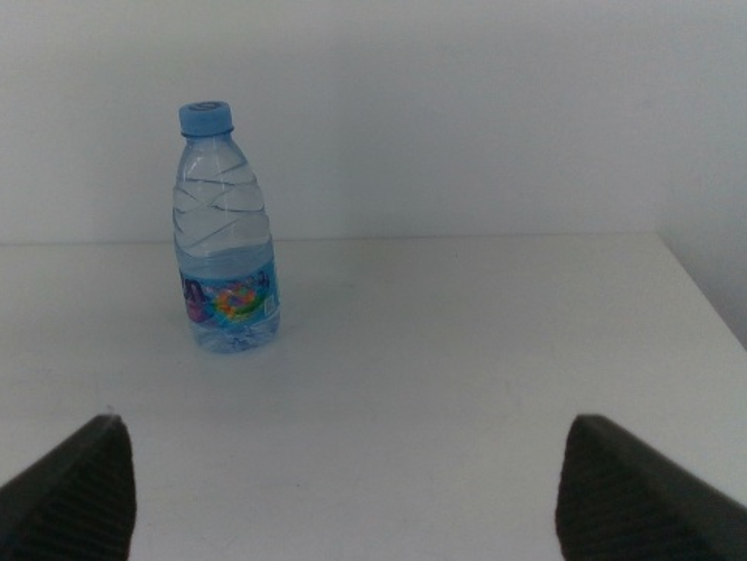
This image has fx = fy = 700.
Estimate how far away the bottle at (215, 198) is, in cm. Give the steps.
Real span ≈ 16.4 cm
Edge pixels: (199, 104), (241, 349)
Span in the image = √((241 − 199)² + (349 − 104)²) = 249 px
Distance = focal length × real span / span in the image = 700 × 16.4 / 249 = 46.1 cm
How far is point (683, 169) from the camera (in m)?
0.60
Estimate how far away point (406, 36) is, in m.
0.57
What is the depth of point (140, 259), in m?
0.65
